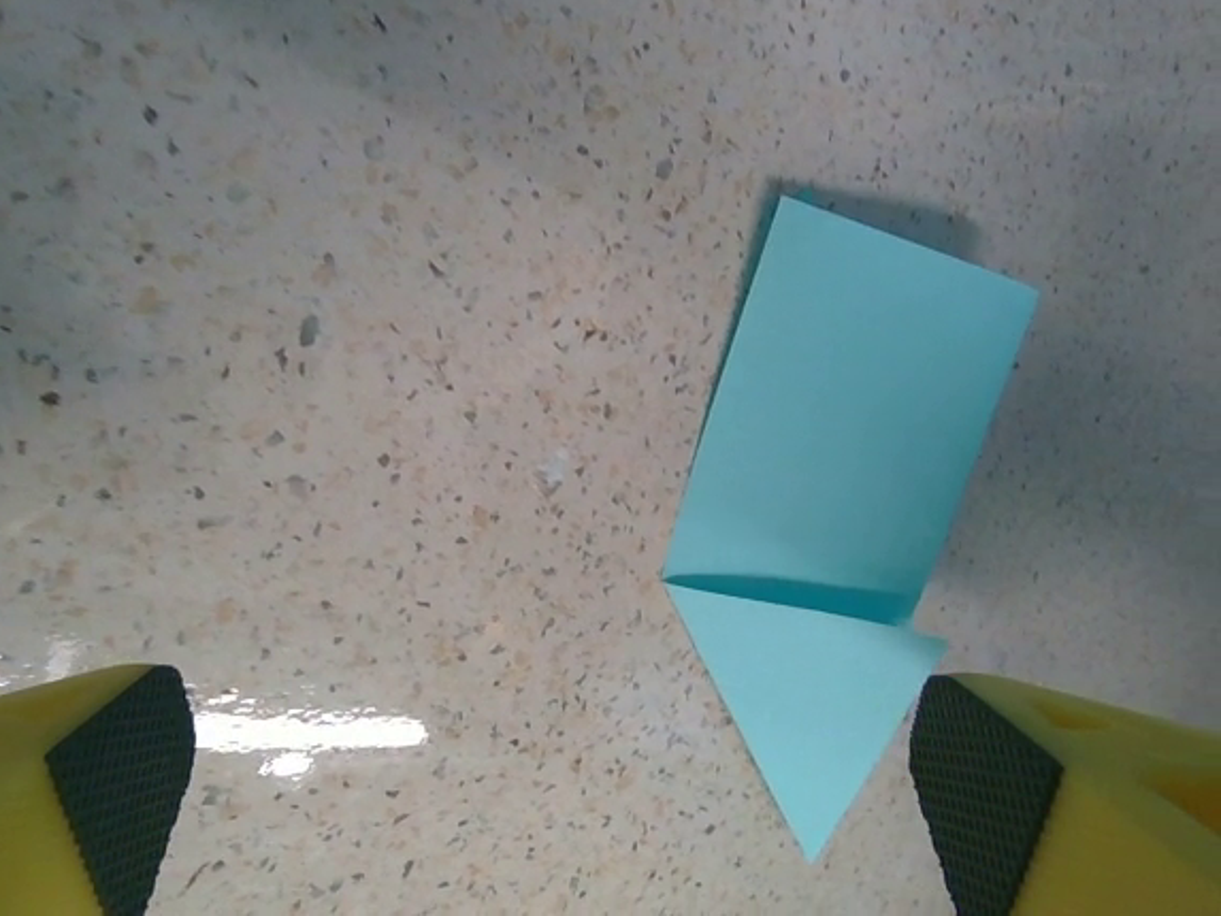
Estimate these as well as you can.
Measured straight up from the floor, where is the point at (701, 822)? Relative to the floor, the height of the point at (701, 822) is 0.0 cm.
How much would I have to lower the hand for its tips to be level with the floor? To bring its tips level with the floor, the hand must descend 7.6 cm.
